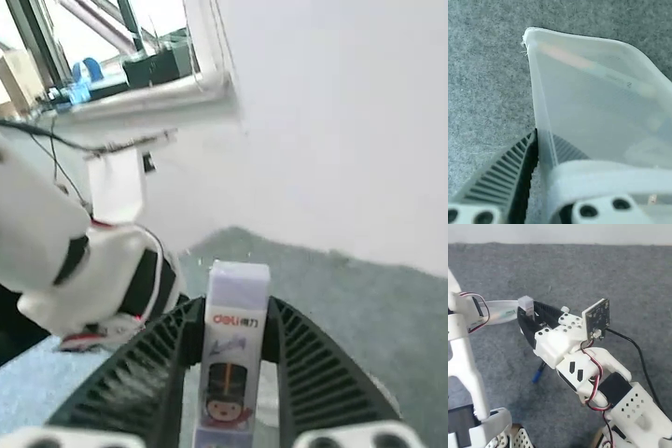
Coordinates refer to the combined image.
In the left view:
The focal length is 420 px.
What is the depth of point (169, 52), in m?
0.679
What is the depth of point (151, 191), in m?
0.927
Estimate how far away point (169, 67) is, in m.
0.691
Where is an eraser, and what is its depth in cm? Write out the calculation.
Pixel: (230, 361)
Opposite edges: (201, 353), (260, 358)
Span in pixels = √((260 − 201)² + (358 − 353)²) = 59 px
Physical span ≈ 1.7 cm
Distance from the camera = focal length × physical span ÷ span in pixels = 420 × 1.7 ÷ 59 = 12.1 cm
